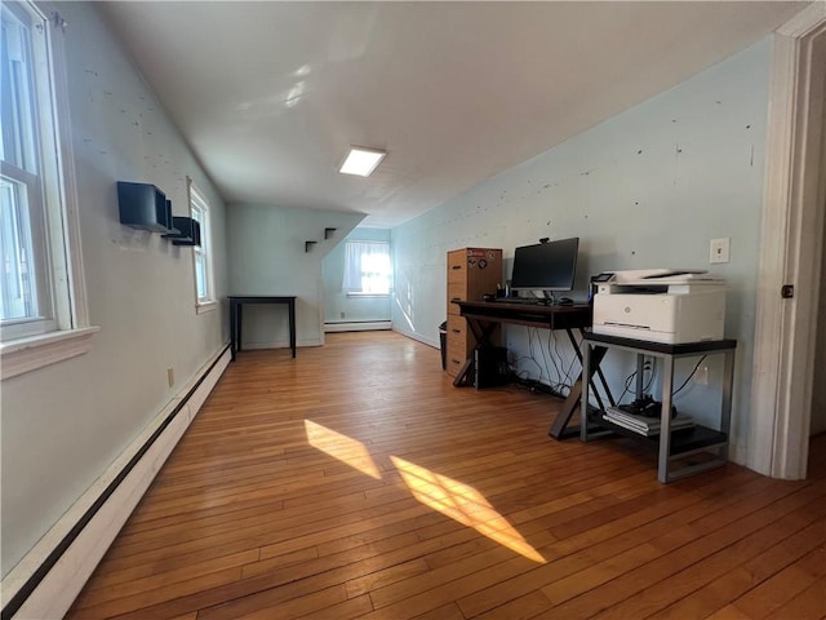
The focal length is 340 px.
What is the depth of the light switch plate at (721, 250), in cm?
185.6
